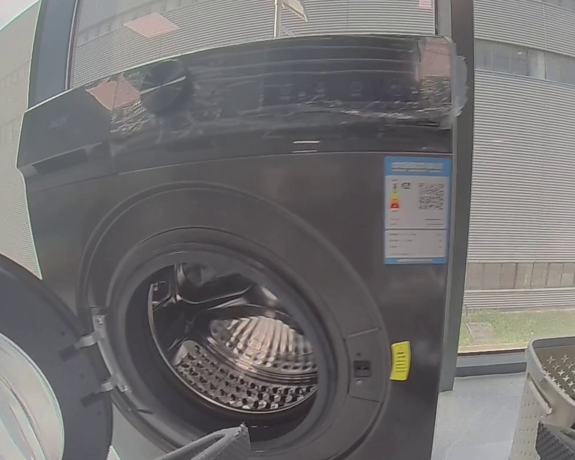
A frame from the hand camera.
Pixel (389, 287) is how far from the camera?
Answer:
That's 306 millimetres.
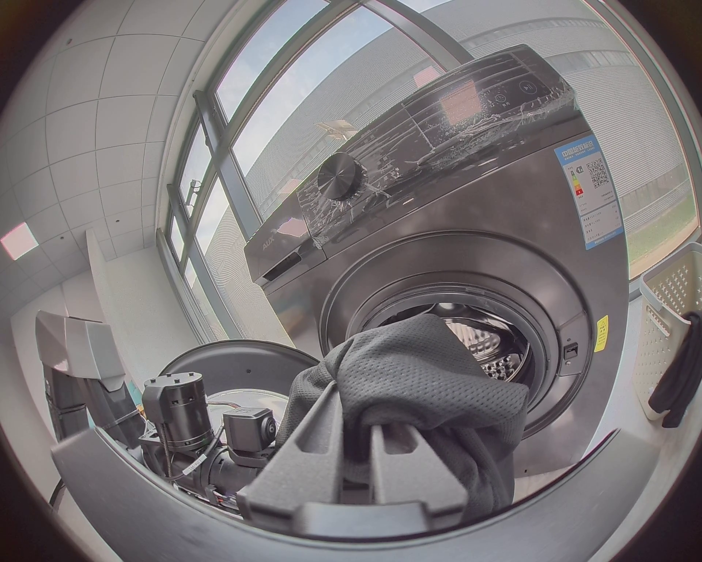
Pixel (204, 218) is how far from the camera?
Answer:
That's 1812 millimetres.
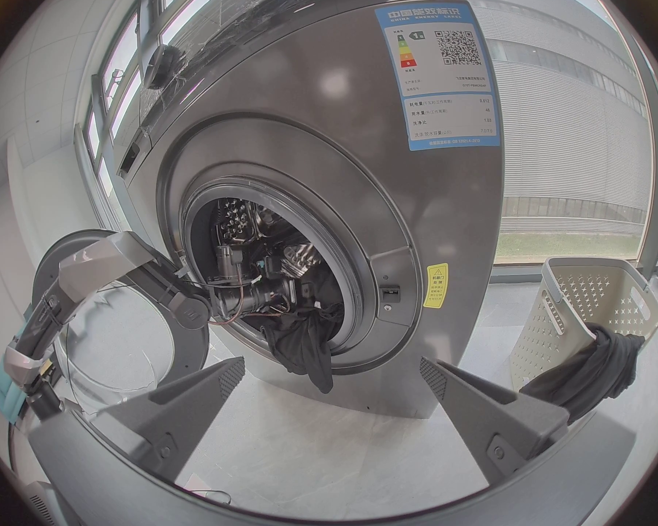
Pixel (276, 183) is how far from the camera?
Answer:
That's 173 millimetres.
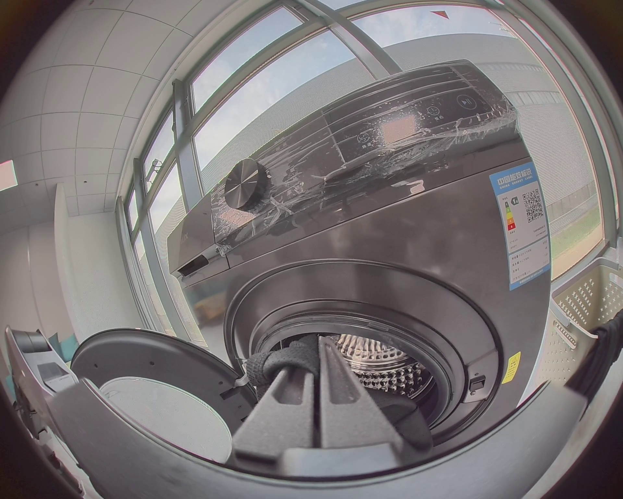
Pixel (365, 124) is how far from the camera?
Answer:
That's 124 millimetres.
